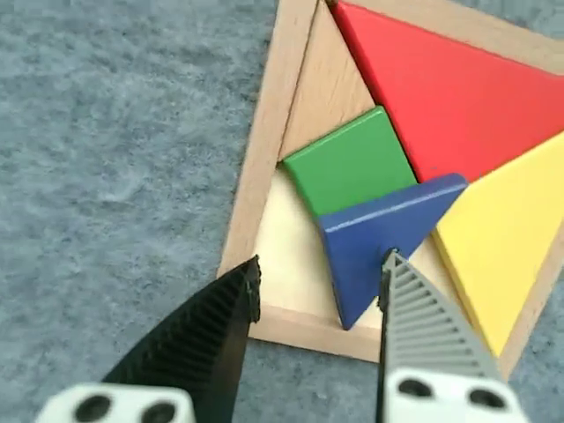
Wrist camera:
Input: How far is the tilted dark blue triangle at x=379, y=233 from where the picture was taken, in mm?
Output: roughly 128 mm
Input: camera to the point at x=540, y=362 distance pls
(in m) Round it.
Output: roughly 0.17 m
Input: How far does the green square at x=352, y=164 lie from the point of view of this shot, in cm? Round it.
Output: roughly 13 cm
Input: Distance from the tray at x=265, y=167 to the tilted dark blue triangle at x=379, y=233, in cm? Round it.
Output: roughly 4 cm
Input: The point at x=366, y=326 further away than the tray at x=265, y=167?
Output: yes
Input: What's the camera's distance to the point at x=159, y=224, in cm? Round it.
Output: roughly 14 cm
